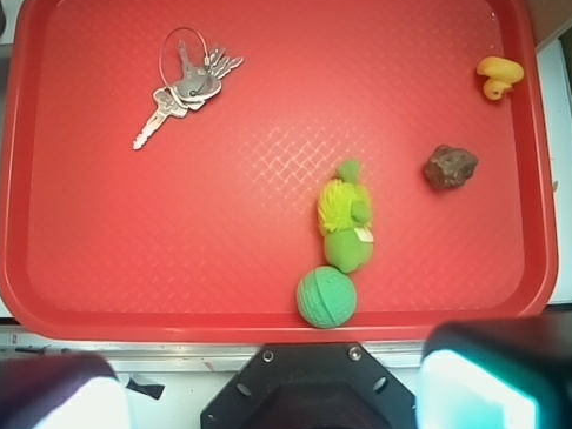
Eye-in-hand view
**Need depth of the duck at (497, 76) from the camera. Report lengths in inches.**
Estimated at 11.3 in.

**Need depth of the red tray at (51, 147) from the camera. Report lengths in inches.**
Estimated at 11.5 in.

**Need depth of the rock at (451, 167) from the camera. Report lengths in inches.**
Estimated at 10.4 in.

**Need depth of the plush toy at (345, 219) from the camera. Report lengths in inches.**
Estimated at 10.0 in.

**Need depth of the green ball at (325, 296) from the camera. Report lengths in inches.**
Estimated at 9.9 in.

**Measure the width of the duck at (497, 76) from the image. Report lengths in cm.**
About 2.8 cm, judging by the image.

